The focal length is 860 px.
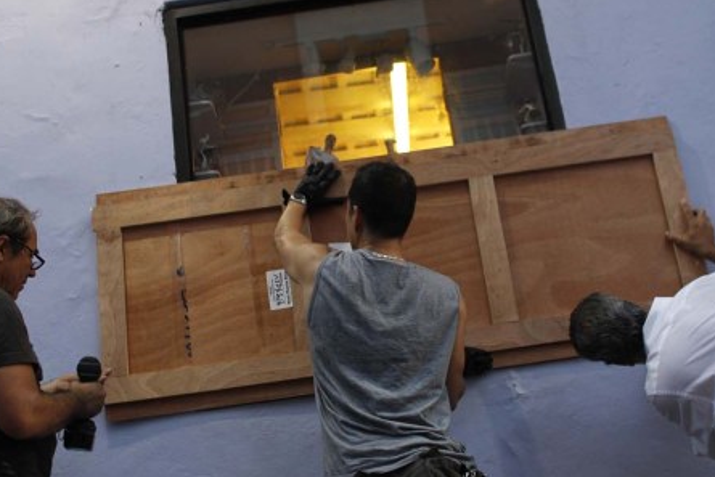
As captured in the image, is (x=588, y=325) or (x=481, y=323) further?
(x=481, y=323)

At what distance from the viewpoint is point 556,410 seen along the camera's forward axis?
9.50ft

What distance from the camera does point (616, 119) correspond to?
3.16 meters

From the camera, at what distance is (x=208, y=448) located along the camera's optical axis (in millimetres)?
2919

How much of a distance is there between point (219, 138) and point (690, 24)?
186 cm

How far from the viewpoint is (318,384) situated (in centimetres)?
241

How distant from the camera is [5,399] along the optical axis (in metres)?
2.14

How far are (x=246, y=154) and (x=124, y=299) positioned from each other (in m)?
0.71

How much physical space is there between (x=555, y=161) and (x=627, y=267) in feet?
1.49

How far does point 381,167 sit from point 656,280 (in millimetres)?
1136

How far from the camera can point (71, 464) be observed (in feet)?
9.68

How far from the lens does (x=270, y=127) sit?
339cm

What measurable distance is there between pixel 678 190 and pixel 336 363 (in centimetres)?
149

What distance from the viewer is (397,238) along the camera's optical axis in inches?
98.7

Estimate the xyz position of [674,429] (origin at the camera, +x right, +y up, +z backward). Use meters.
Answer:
(1.07, -0.65, -2.89)

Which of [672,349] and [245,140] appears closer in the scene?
[672,349]

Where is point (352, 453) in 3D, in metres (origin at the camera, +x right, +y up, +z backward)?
(-0.01, -0.55, -2.22)

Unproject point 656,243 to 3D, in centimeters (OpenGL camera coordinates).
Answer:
(106, -2, -302)

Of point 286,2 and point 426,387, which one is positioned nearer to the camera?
point 426,387

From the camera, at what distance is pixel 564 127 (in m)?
3.16

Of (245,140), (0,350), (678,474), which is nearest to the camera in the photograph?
(0,350)

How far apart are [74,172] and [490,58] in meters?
1.65

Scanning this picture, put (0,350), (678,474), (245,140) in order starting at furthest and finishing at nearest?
(245,140), (678,474), (0,350)
